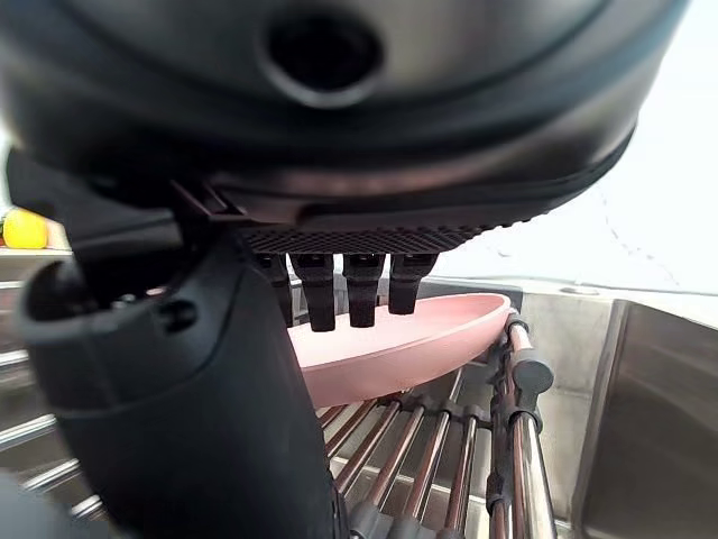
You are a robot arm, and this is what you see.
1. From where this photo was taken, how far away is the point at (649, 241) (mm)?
392
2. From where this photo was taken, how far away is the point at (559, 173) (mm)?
58
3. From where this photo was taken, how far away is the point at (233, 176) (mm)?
53
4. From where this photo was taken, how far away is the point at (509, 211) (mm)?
66
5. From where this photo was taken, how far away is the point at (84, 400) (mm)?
49
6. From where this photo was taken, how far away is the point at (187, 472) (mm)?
56
